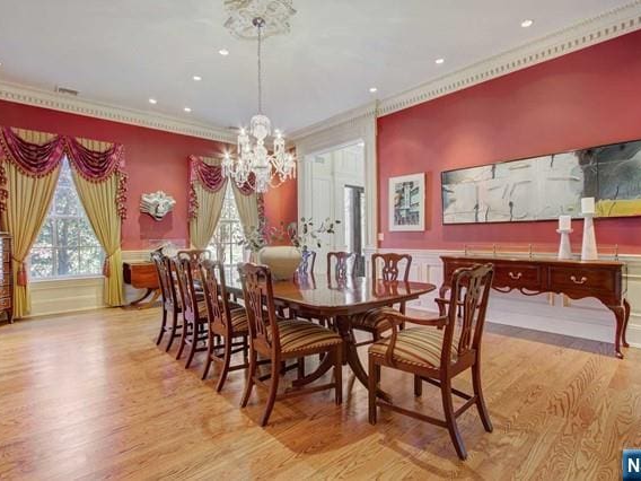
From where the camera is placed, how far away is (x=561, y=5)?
3.21 metres

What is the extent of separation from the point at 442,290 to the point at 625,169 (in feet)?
6.81

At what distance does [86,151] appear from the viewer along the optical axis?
17.6 ft

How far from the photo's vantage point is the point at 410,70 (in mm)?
4503

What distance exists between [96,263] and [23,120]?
2185 mm

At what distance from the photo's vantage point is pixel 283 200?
25.0 feet

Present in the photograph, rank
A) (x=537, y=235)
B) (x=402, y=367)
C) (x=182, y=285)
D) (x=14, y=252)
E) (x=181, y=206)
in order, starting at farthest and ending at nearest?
(x=181, y=206) > (x=14, y=252) > (x=537, y=235) > (x=182, y=285) > (x=402, y=367)

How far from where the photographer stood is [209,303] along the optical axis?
9.57ft

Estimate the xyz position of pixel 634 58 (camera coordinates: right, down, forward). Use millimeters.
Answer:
(2966, -1718, 3299)

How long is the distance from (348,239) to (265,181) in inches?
145

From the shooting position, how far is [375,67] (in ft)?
14.5

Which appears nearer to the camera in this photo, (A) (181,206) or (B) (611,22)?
(B) (611,22)

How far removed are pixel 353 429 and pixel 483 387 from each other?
112 centimetres

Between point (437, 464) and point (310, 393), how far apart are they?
2.99 ft

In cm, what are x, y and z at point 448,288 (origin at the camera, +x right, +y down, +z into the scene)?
(151, 56, 416)

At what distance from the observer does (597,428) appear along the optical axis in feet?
6.54

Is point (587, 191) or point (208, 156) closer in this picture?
point (587, 191)

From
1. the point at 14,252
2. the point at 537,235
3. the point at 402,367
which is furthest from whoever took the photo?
the point at 14,252

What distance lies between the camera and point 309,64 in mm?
4317

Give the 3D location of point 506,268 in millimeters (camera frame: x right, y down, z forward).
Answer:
(1943, 289, 3691)

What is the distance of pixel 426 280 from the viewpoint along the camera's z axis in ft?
16.6

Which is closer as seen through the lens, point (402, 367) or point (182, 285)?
point (402, 367)

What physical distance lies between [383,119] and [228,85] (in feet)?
7.65
